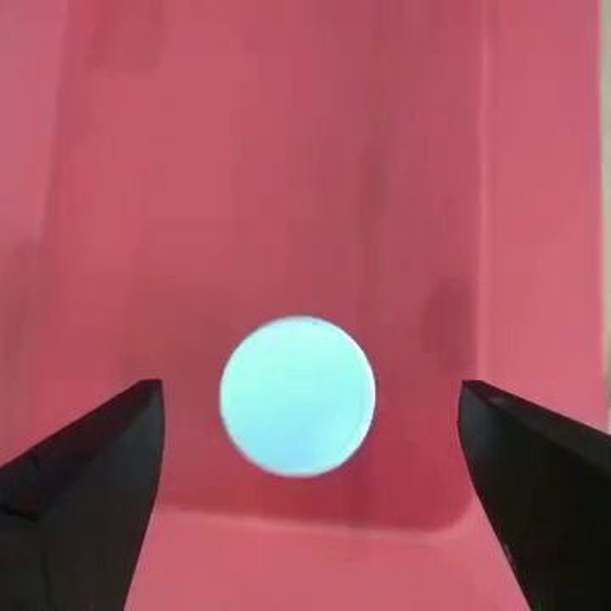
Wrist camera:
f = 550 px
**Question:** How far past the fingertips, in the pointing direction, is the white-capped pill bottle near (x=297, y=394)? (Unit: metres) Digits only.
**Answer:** 0.016

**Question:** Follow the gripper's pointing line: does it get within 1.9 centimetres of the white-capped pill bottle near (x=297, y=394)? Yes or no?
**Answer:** yes

